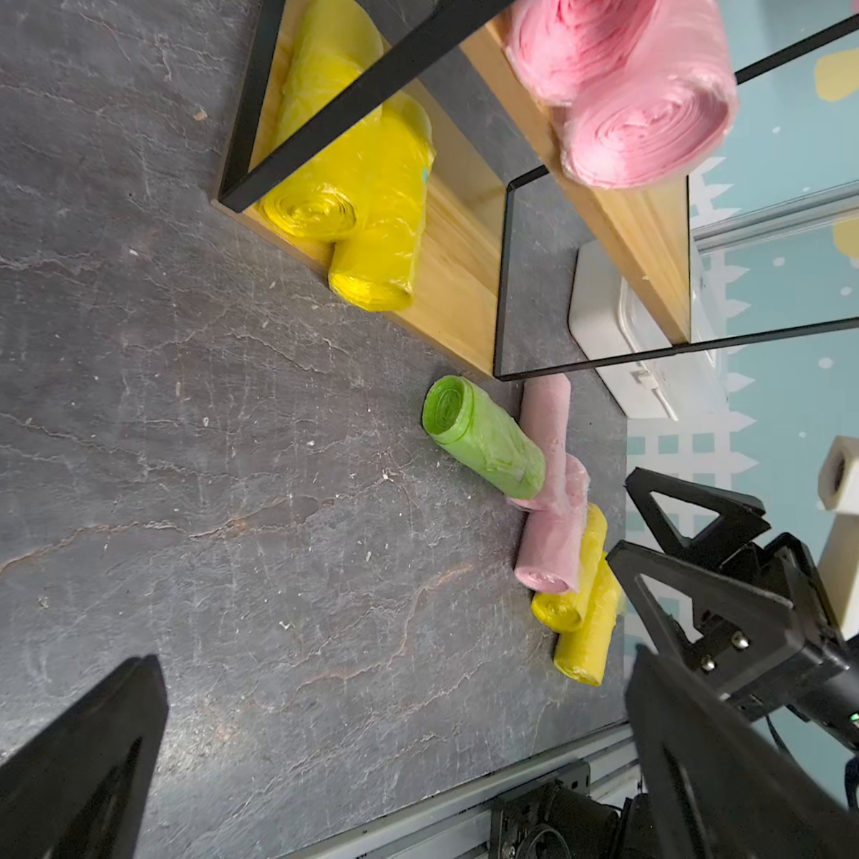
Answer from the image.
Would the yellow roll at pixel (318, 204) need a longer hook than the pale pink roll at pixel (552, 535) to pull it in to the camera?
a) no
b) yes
a) no
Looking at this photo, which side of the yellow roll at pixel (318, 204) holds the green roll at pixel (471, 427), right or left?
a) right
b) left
a) right
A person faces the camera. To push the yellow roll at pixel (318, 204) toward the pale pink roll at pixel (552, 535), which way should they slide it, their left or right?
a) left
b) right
a) left
